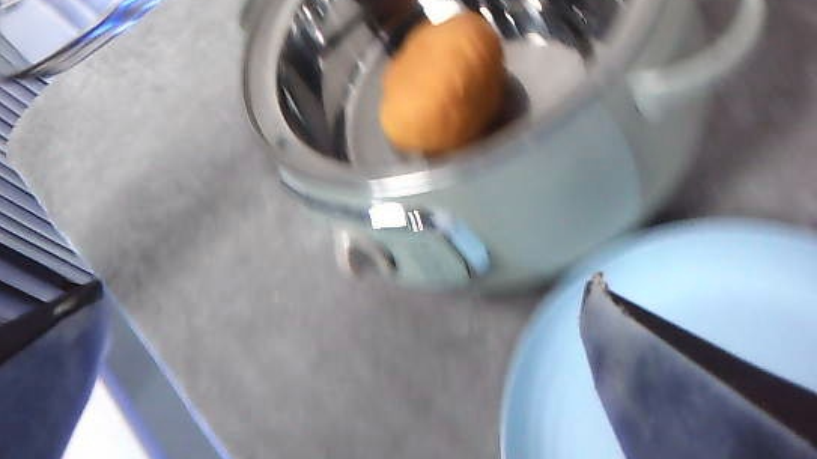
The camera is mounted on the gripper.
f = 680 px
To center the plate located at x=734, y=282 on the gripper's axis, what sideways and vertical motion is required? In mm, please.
190mm right, 101mm down.
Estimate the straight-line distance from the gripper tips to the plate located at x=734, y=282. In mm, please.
278mm.
